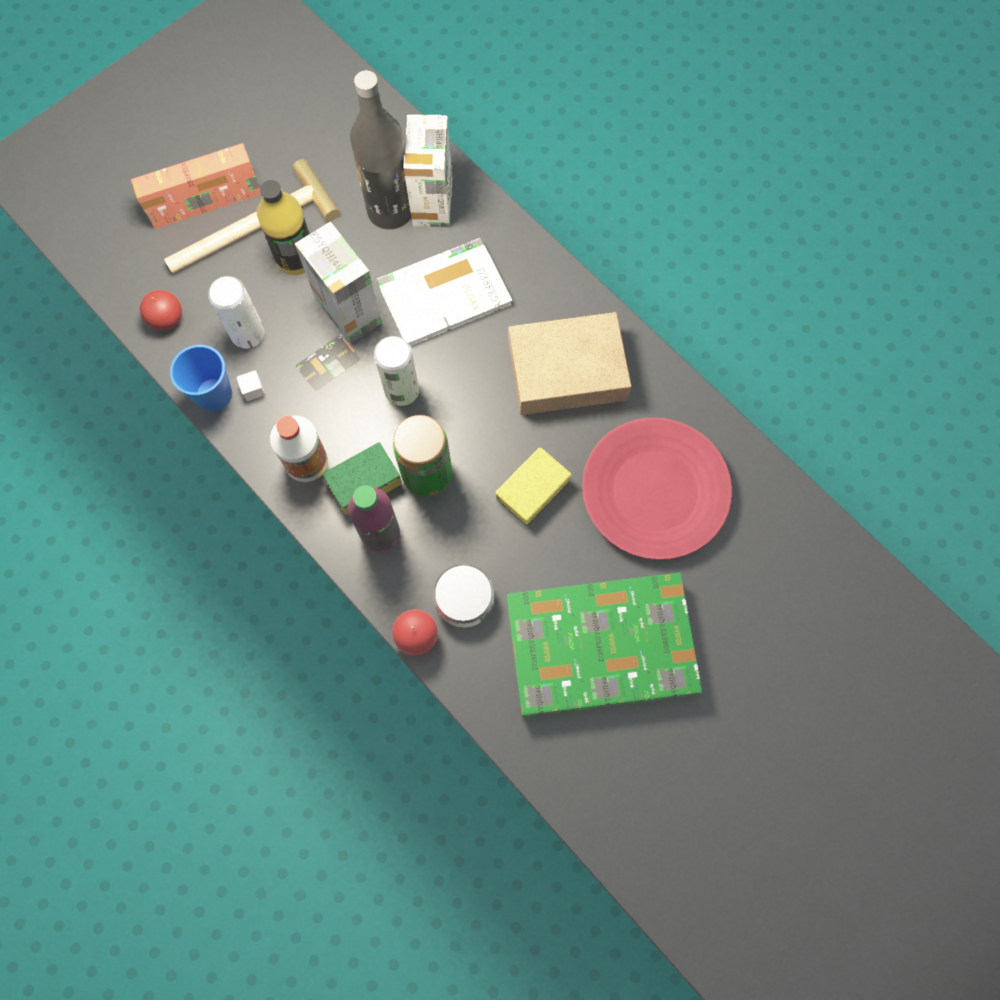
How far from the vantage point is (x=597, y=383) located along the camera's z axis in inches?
59.54

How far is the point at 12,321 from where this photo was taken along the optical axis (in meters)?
2.281

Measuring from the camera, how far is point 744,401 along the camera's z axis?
7.247ft

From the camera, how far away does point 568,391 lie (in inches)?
59.41

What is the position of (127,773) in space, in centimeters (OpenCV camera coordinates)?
(-71.5, 52.5, 198.5)

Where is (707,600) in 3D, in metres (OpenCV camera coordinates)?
(0.294, 0.143, 1.466)

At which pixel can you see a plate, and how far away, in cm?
(657,488), 151.3 cm

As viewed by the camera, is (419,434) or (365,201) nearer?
(419,434)

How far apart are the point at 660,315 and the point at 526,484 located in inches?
36.53

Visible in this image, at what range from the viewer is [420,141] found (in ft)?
4.990

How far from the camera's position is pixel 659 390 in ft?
5.134

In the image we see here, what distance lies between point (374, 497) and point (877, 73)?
72.75 inches

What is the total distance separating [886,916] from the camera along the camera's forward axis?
1338 millimetres

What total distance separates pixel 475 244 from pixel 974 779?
41.63 inches

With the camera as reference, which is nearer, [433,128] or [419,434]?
[419,434]

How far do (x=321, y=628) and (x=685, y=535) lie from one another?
87.8 cm

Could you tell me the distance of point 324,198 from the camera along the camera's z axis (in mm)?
1641

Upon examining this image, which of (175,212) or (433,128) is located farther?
(175,212)
